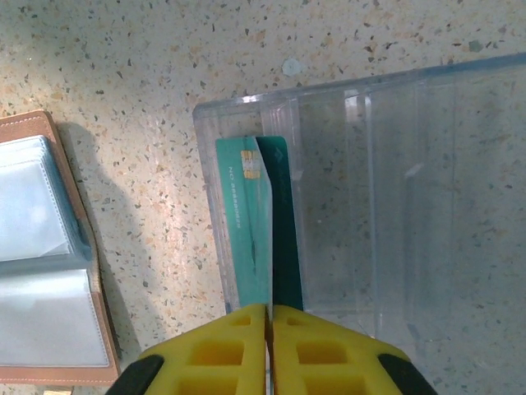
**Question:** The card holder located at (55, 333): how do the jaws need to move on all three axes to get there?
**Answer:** left: 4.9 inches, then down: 3.2 inches, then forward: 2.6 inches

